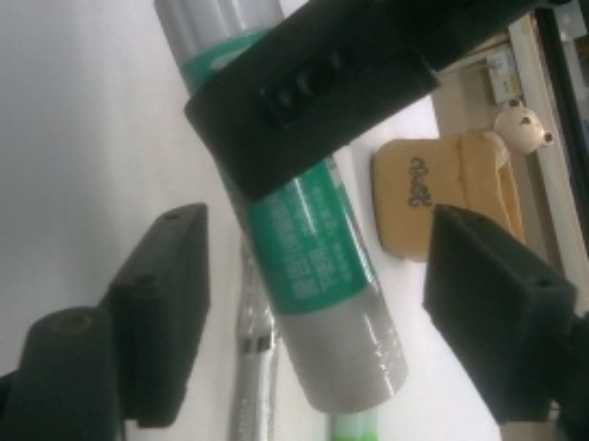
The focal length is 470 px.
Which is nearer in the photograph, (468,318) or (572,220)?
(468,318)

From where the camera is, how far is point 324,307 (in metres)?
0.10

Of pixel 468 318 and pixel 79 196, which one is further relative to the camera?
pixel 79 196

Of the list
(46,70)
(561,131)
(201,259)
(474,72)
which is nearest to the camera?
(201,259)

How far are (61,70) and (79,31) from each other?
0.62 inches

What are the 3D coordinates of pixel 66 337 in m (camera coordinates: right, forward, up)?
(-0.029, 0.059, -0.015)

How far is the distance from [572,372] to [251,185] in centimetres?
5.7

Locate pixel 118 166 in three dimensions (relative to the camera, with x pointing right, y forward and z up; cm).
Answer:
(-5.3, 13.9, 1.6)

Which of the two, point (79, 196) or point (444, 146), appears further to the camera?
point (444, 146)

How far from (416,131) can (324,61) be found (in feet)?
1.23

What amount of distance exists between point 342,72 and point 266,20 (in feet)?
0.08

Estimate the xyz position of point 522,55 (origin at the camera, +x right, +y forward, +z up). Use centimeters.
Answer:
(73.5, 153.0, 53.4)

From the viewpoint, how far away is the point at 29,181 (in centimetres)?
11.5

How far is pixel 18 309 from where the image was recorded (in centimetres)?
10.7

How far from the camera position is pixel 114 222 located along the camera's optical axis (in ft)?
0.44

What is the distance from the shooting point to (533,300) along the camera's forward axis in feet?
0.22

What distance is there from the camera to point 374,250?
0.29 metres

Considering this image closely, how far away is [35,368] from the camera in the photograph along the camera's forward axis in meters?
0.05

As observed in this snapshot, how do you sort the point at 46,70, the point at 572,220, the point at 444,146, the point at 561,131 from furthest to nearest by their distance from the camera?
1. the point at 572,220
2. the point at 561,131
3. the point at 444,146
4. the point at 46,70

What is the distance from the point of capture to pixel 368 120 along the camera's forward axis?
7.8 cm

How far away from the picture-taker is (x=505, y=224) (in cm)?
26.3

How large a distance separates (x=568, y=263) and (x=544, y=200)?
0.22 metres

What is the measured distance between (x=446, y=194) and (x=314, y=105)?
217 millimetres
